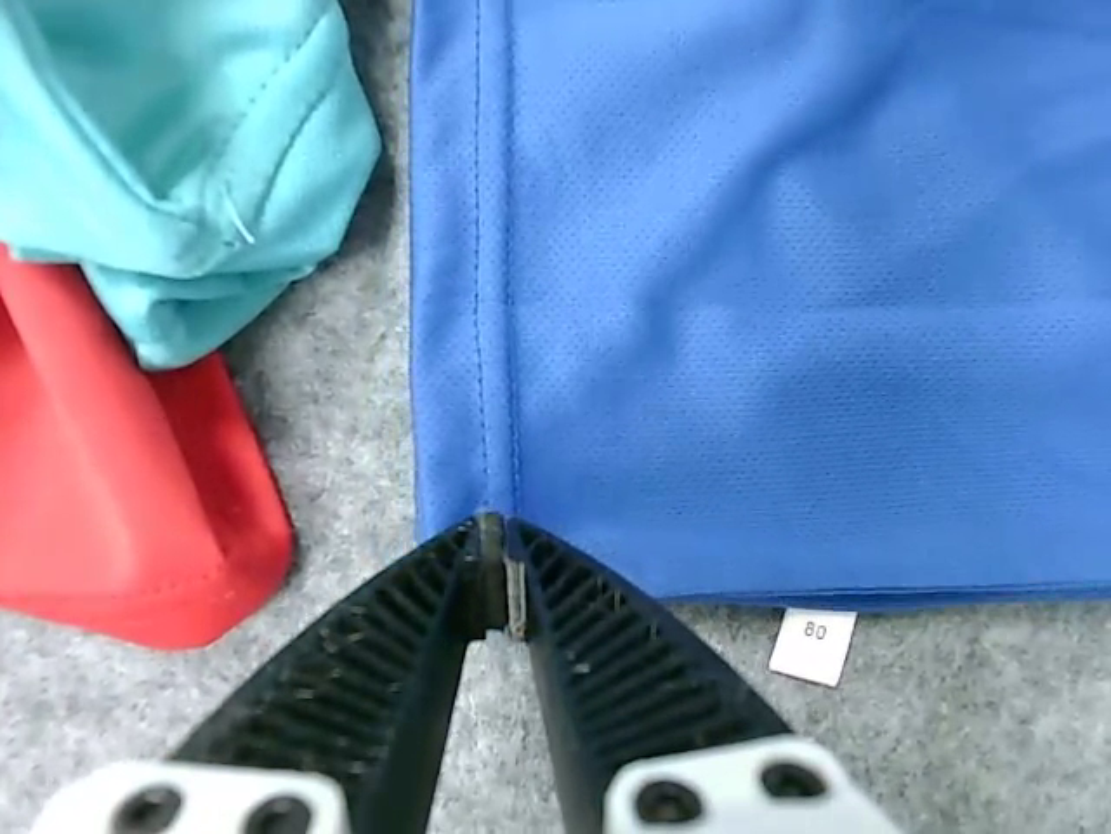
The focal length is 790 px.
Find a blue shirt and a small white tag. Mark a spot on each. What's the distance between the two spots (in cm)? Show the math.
Blue shirt: at (782, 297), depth ≈ 14.6 cm
Small white tag: at (815, 643), depth ≈ 15.2 cm
Gap across the image ≈ 6.6 cm
Depth gap = 15.2 − 14.6 = 0.6 cm
Straight-line distance = √(gap across the image² + depth gap²) = √(6.6² + 0.6²) = 6.6 cm
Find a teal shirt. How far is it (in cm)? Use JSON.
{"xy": [172, 157], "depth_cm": 12.2}
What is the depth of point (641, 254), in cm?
14.6
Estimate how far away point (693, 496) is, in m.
0.144
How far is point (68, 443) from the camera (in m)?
0.129
